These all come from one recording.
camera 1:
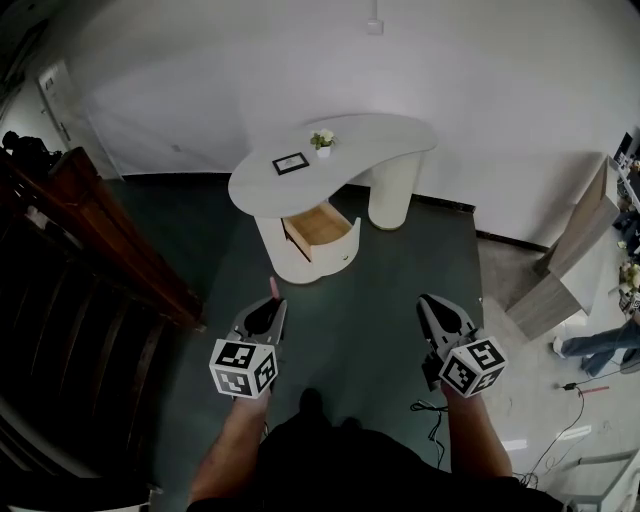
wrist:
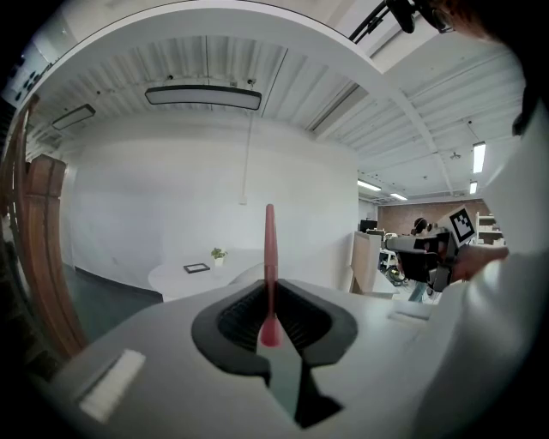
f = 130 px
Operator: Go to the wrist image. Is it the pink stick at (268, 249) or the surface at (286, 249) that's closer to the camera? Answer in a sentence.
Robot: Between the pink stick at (268, 249) and the surface at (286, 249), the one that comes first in depth is the pink stick at (268, 249).
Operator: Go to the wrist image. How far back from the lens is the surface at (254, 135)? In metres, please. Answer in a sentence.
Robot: The depth of the surface at (254, 135) is 1.6 m.
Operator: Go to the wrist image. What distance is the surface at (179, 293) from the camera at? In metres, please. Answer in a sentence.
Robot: Along the camera's viewing axis, the surface at (179, 293) is 0.5 m out.
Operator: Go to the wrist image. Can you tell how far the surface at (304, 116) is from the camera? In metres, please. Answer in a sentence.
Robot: From the lens, the surface at (304, 116) is about 1.6 m away.
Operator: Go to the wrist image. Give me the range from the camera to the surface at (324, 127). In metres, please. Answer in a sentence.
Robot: The camera is separated from the surface at (324, 127) by 1.6 m.
